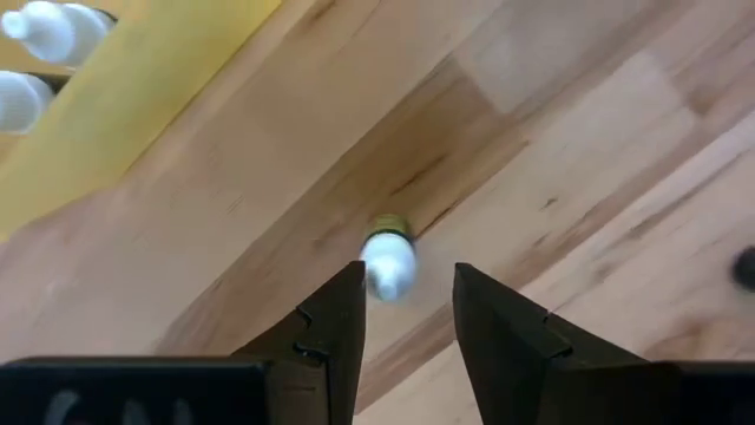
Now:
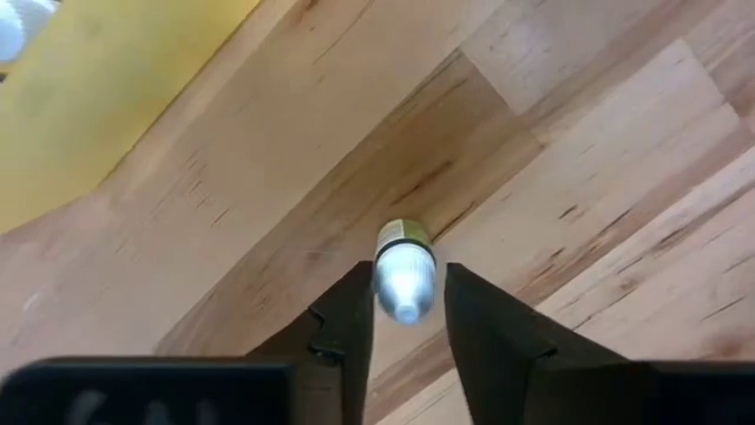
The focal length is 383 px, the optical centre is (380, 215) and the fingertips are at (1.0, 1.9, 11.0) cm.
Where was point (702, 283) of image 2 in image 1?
[670, 269]
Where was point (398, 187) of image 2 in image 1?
[395, 179]
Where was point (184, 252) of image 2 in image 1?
[197, 239]
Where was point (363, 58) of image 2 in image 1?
[366, 62]
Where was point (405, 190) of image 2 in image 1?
[402, 182]
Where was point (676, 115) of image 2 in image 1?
[642, 116]
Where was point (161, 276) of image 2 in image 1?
[173, 263]
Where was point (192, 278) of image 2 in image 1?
[203, 264]
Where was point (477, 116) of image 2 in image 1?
[466, 116]
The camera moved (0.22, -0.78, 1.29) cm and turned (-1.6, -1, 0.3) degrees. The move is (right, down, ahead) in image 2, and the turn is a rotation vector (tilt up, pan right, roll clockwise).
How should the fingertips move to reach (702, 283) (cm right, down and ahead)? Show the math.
In image 1: (670, 269)
Lens distortion: small
With the camera's turn undone = (670, 269) rotated by (1.6, 1, -0.3) degrees = (680, 257)
Shift in y = 257 - 283 = -26 px
Pixels from centre = 257 - 215 = 42 px
Depth = (focal length * move down - pixels from centre * move ahead) / shift = (383 * (-0.78) - 42 * 1.29) / (-26) = (-298.74 - 54.18) / (-26) = -352.92 / (-26) = 13.6 cm
Right of the camera: about 11.6 cm
Down from the camera: about 2.5 cm
From the fingertips = (right, down, depth) - fingertips = (11.6, 2.5, 13.6) - (1.0, 1.9, 11.0) = (10.6, 0.6, 2.6) cm
Between the fingers? no
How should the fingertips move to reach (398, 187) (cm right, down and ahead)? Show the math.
In image 1: (395, 179)
Lens distortion: small
With the camera's turn undone = (395, 179) rotated by (1.6, 1, -0.3) degrees = (402, 168)
Shift in y = 168 - 187 = -19 px
Pixels from centre = 168 - 215 = -47 px
Depth = (focal length * move down - pixels from centre * move ahead) / shift = (383 * (-0.78) - (-47) * 1.29) / (-19) = (-298.74 - (-60.63)) / (-19) = -238.11 / (-19) = 12.5 cm
Right of the camera = (x - centre x) * depth / focal length = (398 - 380) * 12.5 / 383 = 0.6 cm
Down from the camera = (y - centre y) * depth / focal length = (187 - 215) * 12.5 / 383 = -0.9 cm
From the fingertips = (right, down, depth) - fingertips = (0.6, -0.9, 12.5) - (1.0, 1.9, 11.0) = (-0.4, -2.8, 1.5) cm
Between the fingers? no
